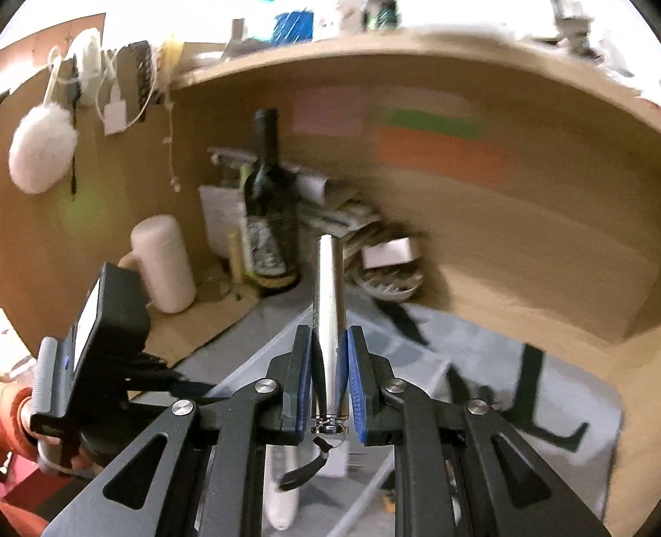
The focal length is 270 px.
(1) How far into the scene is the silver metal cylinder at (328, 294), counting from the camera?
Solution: approx. 12.6cm
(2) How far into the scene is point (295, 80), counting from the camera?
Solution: approx. 32.8cm
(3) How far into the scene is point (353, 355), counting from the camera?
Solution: approx. 9.7cm
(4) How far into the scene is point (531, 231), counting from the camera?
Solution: approx. 30.9cm
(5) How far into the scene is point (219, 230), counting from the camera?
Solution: approx. 46.3cm
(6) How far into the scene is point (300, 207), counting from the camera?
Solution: approx. 40.4cm
